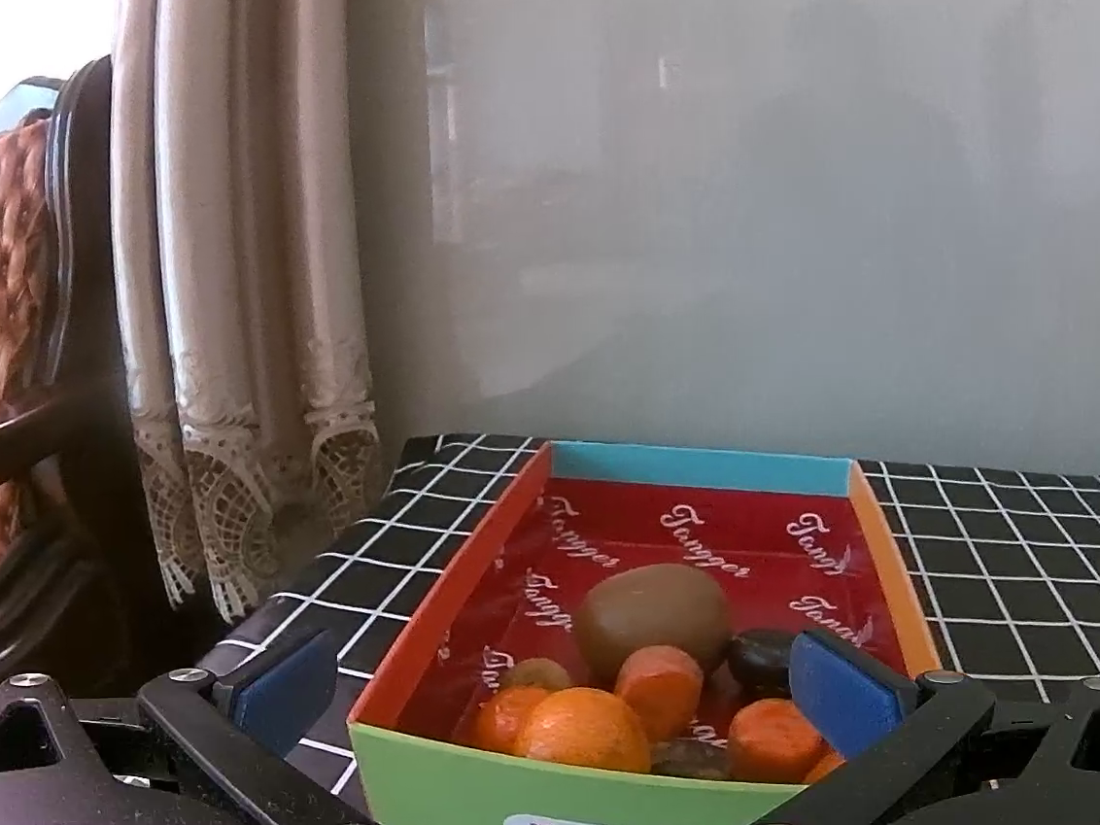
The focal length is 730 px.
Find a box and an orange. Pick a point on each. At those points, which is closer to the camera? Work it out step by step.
Box: at (796, 539), depth ≈ 36.6 cm
Orange: at (591, 728), depth ≈ 17.8 cm
Comparison: 17.8 < 36.6
Closer to the camera: orange
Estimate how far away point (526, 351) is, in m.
0.579
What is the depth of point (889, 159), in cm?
45.7
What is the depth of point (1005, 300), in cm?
46.2
